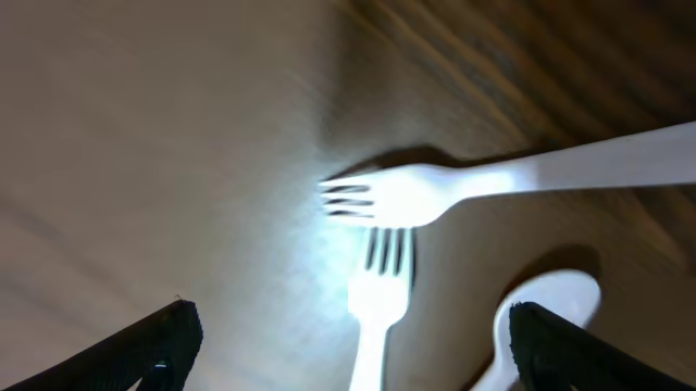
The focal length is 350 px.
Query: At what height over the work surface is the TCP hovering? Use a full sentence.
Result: The fingertips are 6.5 centimetres off the work surface.
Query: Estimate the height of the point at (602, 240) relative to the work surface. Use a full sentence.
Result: Measured up from the work surface, the point at (602, 240) is at 0.0 centimetres.
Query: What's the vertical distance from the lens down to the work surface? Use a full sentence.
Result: The lens's height over the work surface is 13.9 centimetres.
